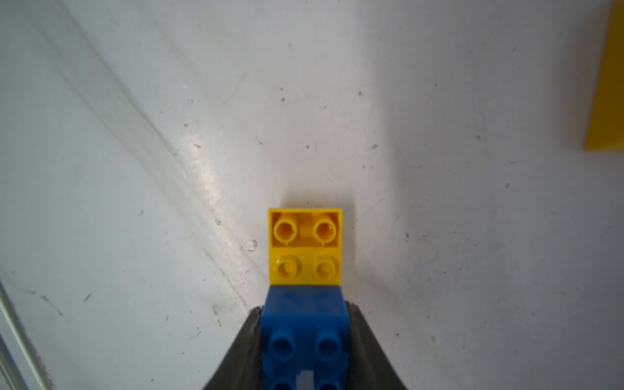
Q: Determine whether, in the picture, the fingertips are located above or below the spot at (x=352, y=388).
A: Above.
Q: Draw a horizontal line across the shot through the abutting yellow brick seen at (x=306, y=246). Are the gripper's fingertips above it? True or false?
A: False.
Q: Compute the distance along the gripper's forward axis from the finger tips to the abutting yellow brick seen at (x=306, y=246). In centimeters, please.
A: About 1.0 centimeters.
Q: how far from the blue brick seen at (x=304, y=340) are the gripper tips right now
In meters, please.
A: About 0.020 meters.
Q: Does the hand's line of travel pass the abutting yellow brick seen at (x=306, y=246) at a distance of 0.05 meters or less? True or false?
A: True.
